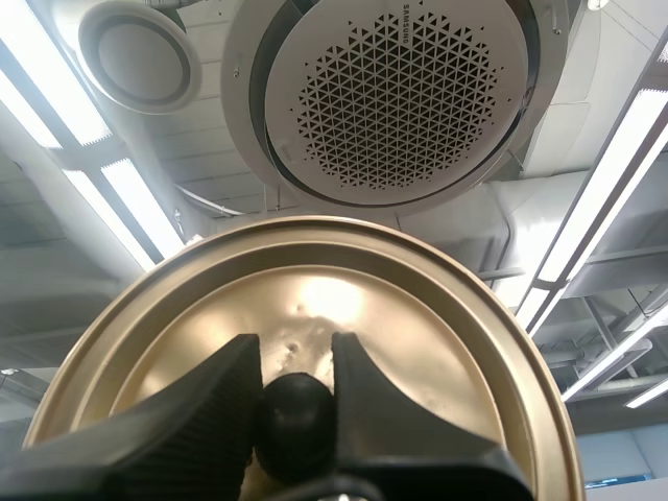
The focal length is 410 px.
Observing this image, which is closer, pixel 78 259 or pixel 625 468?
pixel 78 259

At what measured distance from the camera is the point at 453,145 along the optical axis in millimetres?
1400

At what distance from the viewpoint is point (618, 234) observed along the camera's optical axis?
2117mm

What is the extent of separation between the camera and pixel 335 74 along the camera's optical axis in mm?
1104

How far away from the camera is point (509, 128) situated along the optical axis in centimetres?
138.6

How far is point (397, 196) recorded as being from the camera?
1.604m

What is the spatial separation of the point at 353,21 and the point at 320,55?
0.383 ft

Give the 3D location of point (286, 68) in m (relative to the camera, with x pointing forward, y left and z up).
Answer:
(1.072, 0.146, 0.480)

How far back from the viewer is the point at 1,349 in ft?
7.871

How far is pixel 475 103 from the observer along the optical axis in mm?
1258

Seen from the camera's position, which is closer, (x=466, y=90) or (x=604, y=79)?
(x=466, y=90)

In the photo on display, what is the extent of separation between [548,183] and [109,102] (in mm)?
2132

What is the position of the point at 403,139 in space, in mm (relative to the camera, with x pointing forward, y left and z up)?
(1341, -204, 363)

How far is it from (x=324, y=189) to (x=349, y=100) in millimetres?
405

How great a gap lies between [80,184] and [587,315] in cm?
419.8

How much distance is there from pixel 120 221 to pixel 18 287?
115.4cm

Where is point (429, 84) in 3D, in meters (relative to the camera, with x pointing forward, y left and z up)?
(1.171, -0.255, 0.479)

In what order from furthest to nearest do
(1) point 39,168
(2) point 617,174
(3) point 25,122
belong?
(1) point 39,168, (2) point 617,174, (3) point 25,122

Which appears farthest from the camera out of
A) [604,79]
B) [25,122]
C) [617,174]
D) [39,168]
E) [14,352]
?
[14,352]

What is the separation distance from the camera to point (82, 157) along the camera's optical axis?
122.8 cm

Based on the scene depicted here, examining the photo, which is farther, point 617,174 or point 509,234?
point 509,234

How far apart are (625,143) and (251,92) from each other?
1211 millimetres

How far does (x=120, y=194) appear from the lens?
54.27 inches
